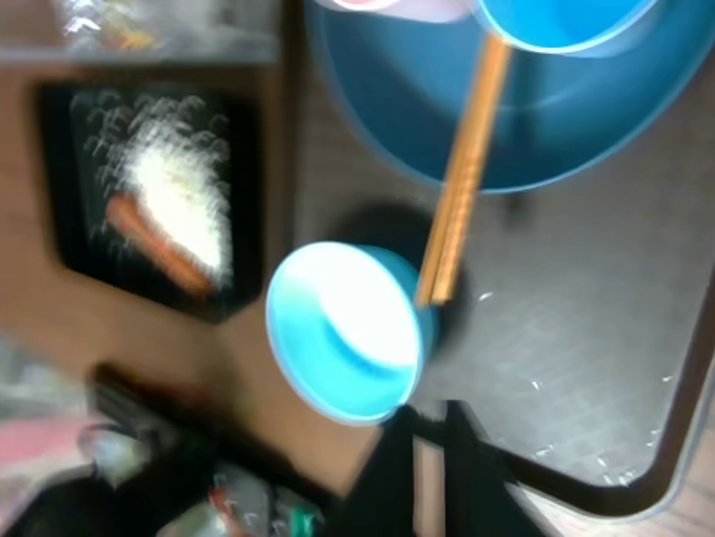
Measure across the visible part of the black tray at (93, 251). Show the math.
Real size ≈ 18.9 cm
Opposite edges: (147, 83), (152, 298)
Size in the image = sqrt((152 - 147)^2 + (298 - 83)^2) = 215 px
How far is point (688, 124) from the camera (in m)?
0.23
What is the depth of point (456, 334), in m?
0.32
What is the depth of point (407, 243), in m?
0.32
